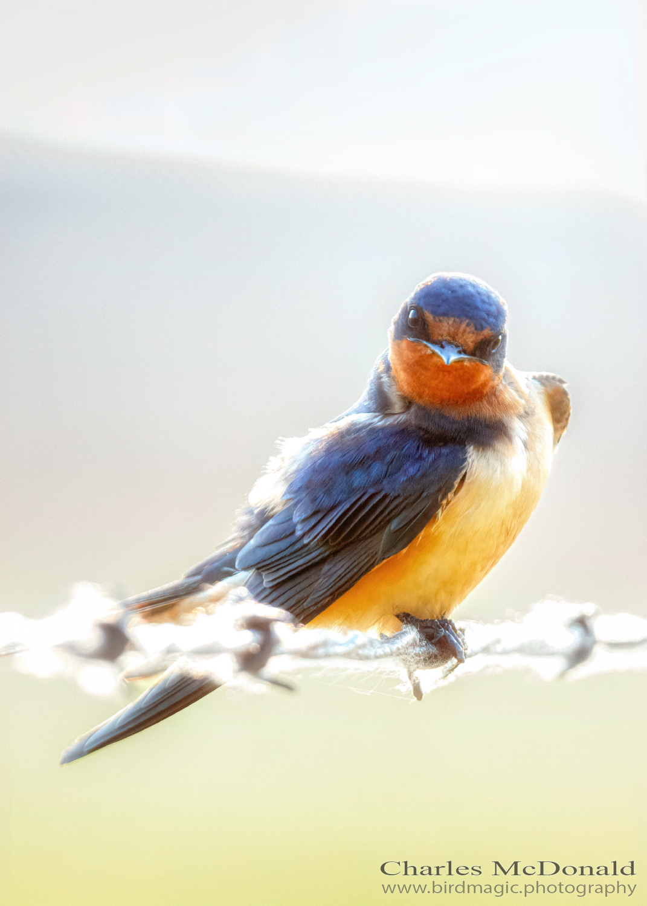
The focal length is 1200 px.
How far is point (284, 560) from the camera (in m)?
0.231
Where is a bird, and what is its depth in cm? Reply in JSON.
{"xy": [384, 493], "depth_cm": 22.7}
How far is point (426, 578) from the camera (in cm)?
22.8
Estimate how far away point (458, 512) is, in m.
0.223
